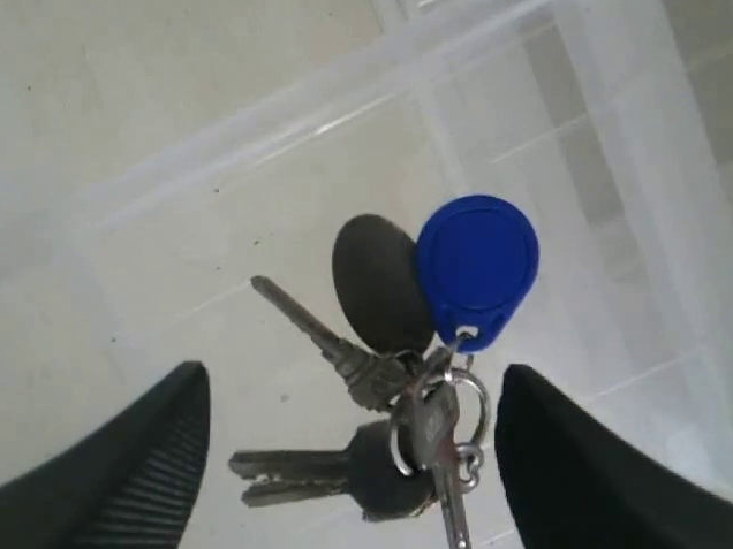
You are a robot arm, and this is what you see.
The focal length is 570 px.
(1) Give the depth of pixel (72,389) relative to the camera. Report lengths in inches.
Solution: About 11.0 in.
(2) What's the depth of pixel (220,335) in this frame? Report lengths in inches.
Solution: About 11.3 in.
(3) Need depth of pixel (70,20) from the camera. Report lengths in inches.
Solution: About 10.0 in.
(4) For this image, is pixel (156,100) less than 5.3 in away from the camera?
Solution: No.
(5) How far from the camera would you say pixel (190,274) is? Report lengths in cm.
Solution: About 28.1 cm.
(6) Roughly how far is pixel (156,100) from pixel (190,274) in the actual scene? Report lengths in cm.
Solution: About 8.4 cm.
